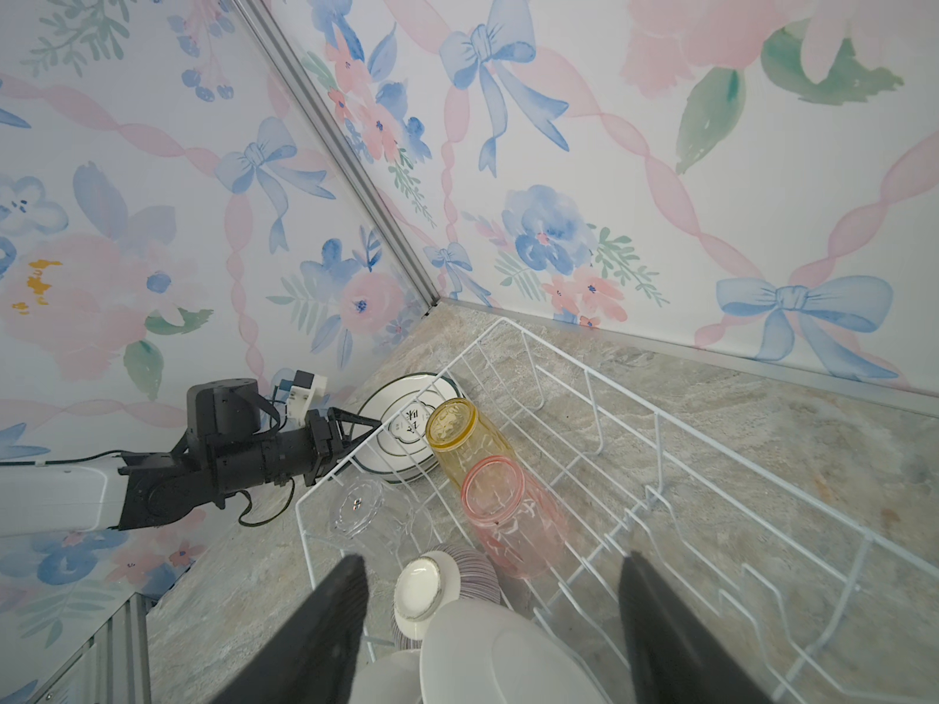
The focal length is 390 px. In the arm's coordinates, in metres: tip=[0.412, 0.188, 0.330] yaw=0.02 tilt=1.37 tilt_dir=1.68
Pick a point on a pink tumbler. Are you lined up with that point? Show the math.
Pink tumbler: at (512, 511)
Where the gripper would land if lowered straight down: below the image
Offset right in the image ≈ -0.064 m
Offset up in the image ≈ 0.137 m
Image right, in the arm's axes = (cos(yaw), sin(yaw)) = (cos(0.02), sin(0.02)) = (1.000, 0.020)
Image up, in the arm's axes = (-sin(yaw), cos(yaw)) = (-0.020, 1.000)
Move = offset right × image right + offset up × image up = -0.064 × (1.000, 0.020) + 0.137 × (-0.020, 1.000) = (-0.067, 0.136) m
New position = tip + move = (0.412, 0.188) + (-0.067, 0.136) = (0.345, 0.324) m
Distance to move = √((-0.067)² + 0.136²) = 0.152 m
Lined up (within 0.02 m)? 0.152 ≥ 0.02, so no
